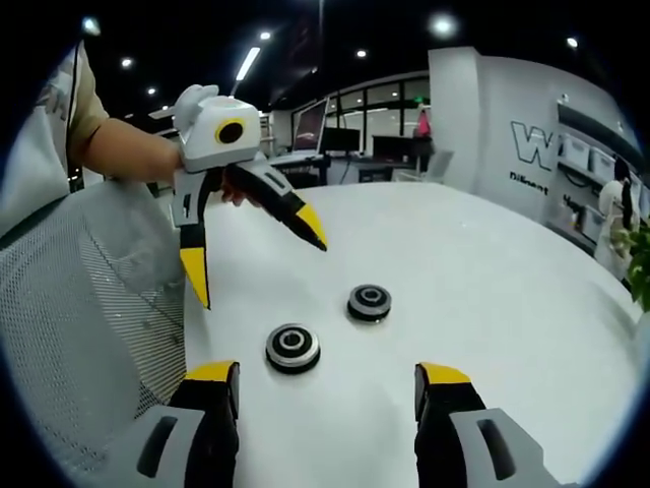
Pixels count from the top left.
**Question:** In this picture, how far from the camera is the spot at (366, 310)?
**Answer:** Roughly 0.6 feet from the viewpoint.

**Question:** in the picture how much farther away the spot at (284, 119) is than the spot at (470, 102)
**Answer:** Roughly 8.4 feet farther from the camera.

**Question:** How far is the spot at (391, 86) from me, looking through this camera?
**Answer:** Looks like 8.0 feet.

